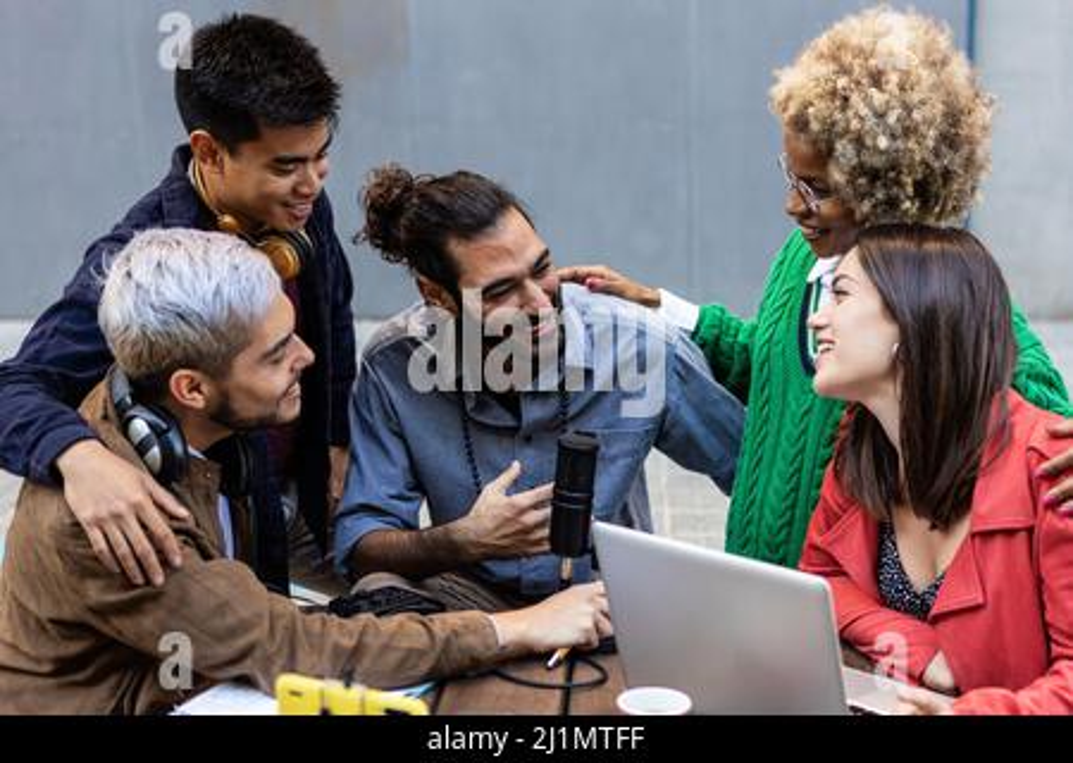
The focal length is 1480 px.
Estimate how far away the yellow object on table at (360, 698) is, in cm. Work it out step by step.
Opposite edges: (275, 700), (426, 702)
Actual size ≈ 17.6 cm
Size in pixels = √((426 - 275)² + (702 - 700)²) = 151 px
Distance = focal length · actual size / size in pixels = 1480 · 17.6 / 151 = 172.5 cm
